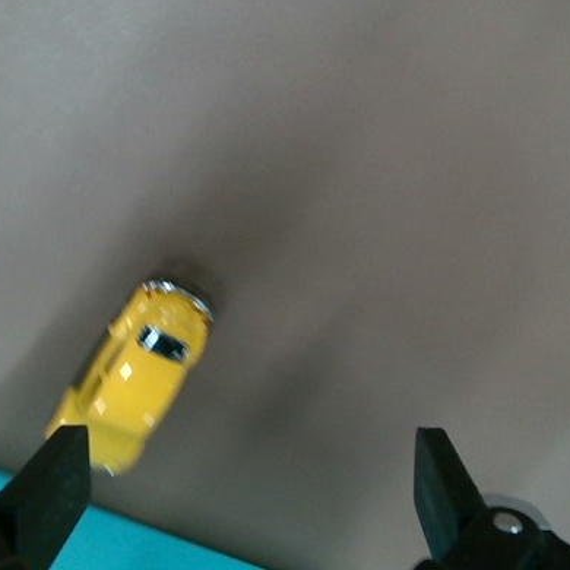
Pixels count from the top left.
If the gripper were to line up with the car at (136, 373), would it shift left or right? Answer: Should be left.
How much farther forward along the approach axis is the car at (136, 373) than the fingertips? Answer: I'd say 112 millimeters.
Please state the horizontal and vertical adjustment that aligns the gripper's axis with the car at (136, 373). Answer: Move 65 millimeters left and 20 millimeters down.
